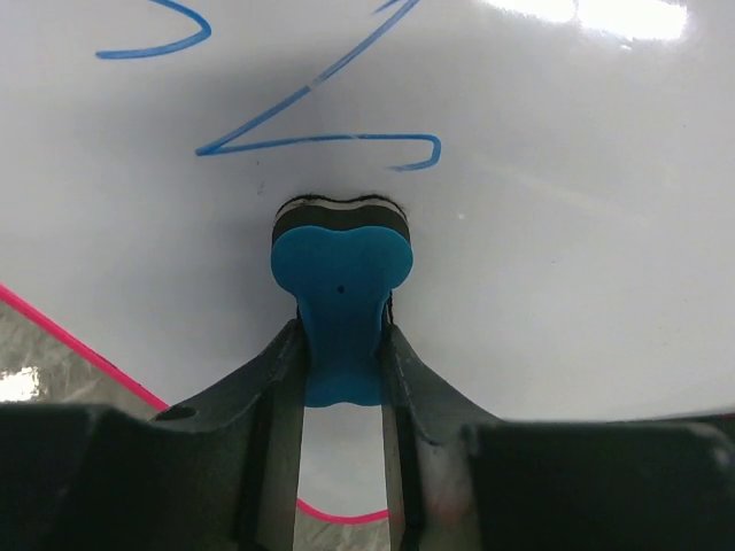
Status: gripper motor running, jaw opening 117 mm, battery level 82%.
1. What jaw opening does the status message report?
The reported jaw opening is 117 mm.
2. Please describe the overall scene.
Two dark gripper fingers are positioned around a blue, bone-shaped eraser on a glossy white surface. Blue marker lines are drawn on the surface above the eraser. The white surface has a bright pink edge, and a grey, mottled surface is visible beyond it.
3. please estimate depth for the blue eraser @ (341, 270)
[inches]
4.6
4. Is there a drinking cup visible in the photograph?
No, there is not.
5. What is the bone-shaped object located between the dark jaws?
A whiteboard eraser.
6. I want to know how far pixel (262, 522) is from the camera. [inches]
3.0
